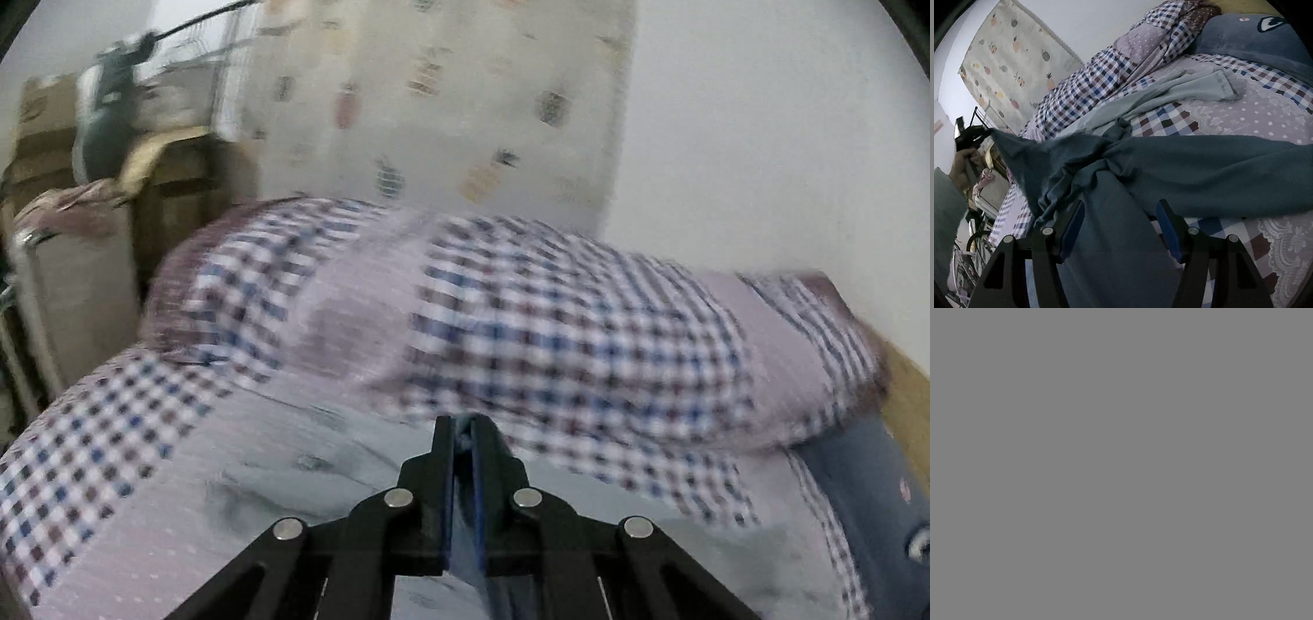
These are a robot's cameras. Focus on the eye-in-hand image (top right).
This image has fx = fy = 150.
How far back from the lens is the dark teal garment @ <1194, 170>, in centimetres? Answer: 17.8
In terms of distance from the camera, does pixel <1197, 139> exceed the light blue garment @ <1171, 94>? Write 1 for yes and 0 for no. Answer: 0
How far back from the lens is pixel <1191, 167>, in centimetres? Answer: 18.2
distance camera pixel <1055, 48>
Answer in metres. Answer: 0.818
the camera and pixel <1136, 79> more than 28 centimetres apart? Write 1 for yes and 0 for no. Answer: 1
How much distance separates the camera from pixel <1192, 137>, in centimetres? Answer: 20.6
